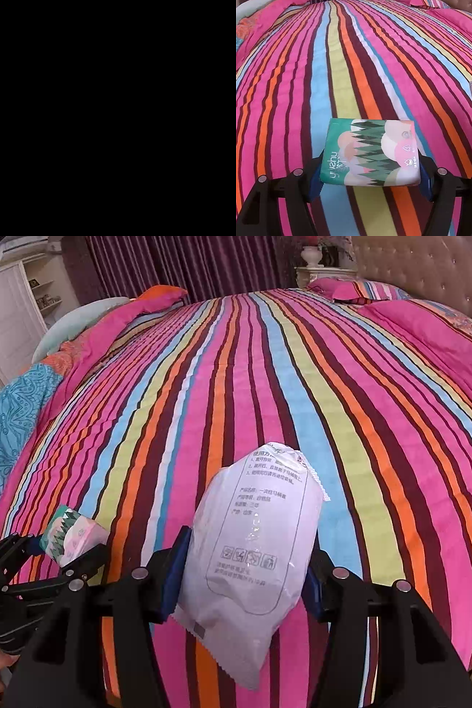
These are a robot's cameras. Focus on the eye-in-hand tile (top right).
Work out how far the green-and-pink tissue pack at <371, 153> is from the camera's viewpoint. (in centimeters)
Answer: ~8.7 centimeters
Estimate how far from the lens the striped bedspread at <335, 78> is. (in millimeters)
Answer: ~215 millimeters
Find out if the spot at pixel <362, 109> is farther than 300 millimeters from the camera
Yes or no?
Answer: no
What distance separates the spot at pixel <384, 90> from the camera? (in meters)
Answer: ~0.192 meters
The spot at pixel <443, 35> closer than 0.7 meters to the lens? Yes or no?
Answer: yes
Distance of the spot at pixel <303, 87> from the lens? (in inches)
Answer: ~8.3 inches
